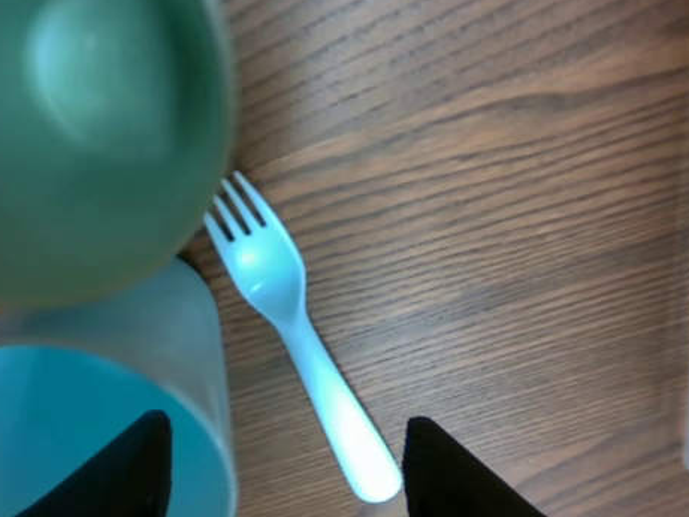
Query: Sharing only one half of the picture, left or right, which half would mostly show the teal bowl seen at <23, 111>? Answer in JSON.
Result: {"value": "left"}
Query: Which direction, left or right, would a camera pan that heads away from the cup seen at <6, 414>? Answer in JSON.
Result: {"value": "right"}
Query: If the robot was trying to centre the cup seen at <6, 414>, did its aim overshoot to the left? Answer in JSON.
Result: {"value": "no"}
